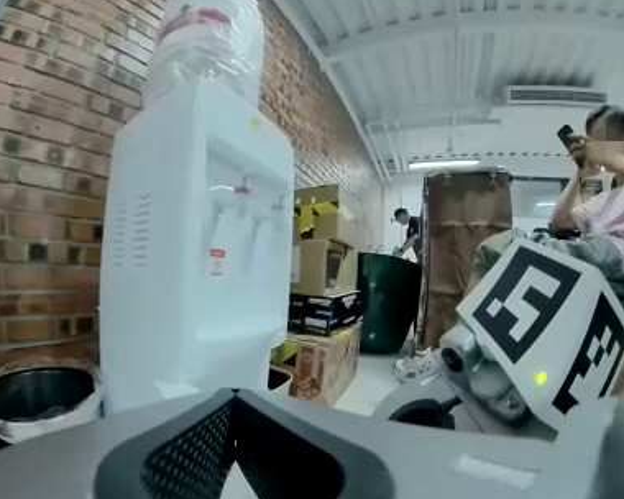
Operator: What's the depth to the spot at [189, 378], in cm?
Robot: The spot at [189, 378] appears at a camera distance of 27.3 cm.
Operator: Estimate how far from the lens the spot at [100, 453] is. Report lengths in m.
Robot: Measured from the camera, the spot at [100, 453] is 0.038 m away.
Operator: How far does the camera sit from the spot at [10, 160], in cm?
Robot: The spot at [10, 160] lies at roughly 26.4 cm from the camera.
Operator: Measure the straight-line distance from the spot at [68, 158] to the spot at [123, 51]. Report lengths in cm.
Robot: Between the spot at [68, 158] and the spot at [123, 51], the distance is 41.1 cm.
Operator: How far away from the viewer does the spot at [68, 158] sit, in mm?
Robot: The spot at [68, 158] appears at a camera distance of 391 mm.
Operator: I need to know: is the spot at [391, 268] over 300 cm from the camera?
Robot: no
